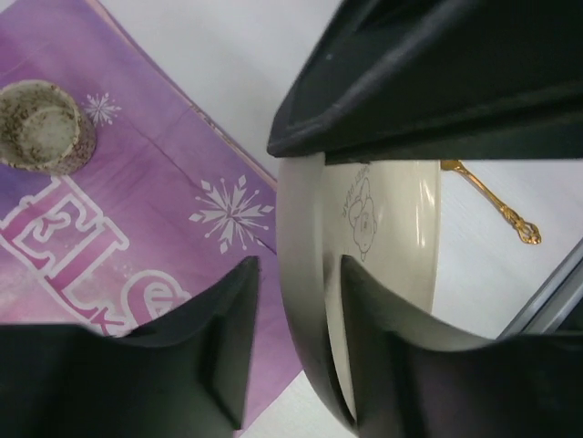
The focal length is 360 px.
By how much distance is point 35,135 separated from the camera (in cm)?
30.4

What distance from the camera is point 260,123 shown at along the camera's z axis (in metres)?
0.334

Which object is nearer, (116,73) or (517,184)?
(116,73)

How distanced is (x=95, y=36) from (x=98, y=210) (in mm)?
161

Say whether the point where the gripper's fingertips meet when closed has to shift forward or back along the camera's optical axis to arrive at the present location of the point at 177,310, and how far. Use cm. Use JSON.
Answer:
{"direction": "back", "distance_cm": 5.9}

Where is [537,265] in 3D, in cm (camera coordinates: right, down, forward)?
(24.3, 4.6, 35.3)

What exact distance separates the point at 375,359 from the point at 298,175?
5.2 cm

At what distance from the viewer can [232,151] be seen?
1.071 ft

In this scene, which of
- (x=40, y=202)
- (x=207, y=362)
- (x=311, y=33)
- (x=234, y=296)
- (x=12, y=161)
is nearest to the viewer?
(x=207, y=362)

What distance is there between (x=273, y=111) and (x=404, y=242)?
0.624 feet

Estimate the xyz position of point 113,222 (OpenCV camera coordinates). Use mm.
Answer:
(-157, 2, 305)

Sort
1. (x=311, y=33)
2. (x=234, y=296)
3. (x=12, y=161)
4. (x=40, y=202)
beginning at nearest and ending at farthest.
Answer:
(x=234, y=296)
(x=12, y=161)
(x=40, y=202)
(x=311, y=33)

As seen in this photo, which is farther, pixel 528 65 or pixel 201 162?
pixel 201 162

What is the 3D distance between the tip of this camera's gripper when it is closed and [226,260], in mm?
179

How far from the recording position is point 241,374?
0.106 meters

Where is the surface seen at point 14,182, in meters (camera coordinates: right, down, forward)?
(-0.242, -0.031, 0.302)

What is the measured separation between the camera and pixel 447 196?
0.349 m

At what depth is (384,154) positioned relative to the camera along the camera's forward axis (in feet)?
0.272

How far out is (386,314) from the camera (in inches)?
3.34

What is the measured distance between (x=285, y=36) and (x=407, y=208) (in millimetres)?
230

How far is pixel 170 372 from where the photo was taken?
0.168 feet

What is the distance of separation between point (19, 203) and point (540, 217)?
1.599ft

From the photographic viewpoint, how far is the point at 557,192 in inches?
14.17

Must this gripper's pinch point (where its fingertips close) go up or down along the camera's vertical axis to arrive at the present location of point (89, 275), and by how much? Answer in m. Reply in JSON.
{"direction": "down", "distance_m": 0.028}

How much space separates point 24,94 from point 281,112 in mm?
291

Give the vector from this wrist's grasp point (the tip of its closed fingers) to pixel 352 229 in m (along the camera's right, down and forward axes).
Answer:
(0.024, -0.015, 0.012)
